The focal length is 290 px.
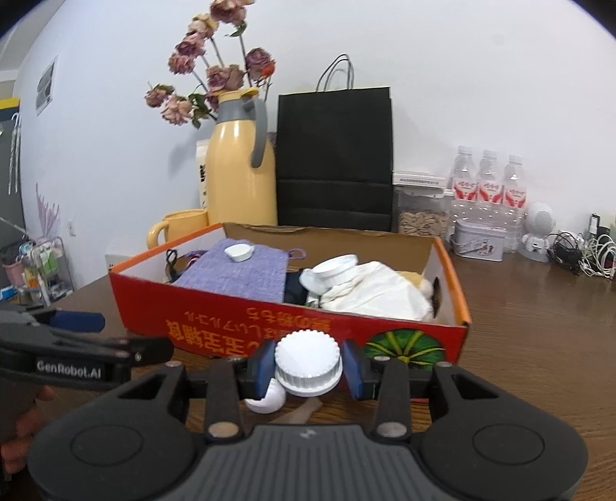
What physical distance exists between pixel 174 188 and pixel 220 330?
81.2 cm

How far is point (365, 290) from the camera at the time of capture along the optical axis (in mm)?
230

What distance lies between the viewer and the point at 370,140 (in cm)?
51.1

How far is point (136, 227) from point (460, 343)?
1153 millimetres

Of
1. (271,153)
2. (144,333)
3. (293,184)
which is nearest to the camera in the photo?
(144,333)

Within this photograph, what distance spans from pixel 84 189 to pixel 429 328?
1.535m

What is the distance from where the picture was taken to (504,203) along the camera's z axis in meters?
0.510

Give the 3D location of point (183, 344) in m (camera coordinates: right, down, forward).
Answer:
(-0.116, 0.061, 0.241)

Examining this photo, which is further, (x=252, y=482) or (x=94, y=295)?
(x=94, y=295)

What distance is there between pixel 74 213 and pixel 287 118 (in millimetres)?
1338

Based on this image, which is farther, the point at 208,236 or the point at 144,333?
the point at 208,236

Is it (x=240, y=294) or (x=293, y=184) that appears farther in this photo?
(x=293, y=184)

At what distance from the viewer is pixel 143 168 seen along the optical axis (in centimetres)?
86.5

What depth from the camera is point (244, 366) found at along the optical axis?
0.097 metres

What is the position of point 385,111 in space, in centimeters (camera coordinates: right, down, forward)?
(14.8, -32.1, 47.4)

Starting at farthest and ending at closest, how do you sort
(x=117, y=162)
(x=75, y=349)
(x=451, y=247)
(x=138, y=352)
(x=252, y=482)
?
(x=117, y=162)
(x=451, y=247)
(x=138, y=352)
(x=75, y=349)
(x=252, y=482)

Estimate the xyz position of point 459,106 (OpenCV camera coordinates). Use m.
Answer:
(0.345, -0.395, 0.507)

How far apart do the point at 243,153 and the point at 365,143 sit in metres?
0.239

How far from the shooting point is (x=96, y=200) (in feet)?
3.342

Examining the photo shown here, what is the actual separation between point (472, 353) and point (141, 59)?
1.280 metres

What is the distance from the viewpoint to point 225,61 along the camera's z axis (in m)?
0.629

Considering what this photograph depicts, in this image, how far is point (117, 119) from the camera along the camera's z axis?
829mm

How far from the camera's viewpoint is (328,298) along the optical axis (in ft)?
0.799
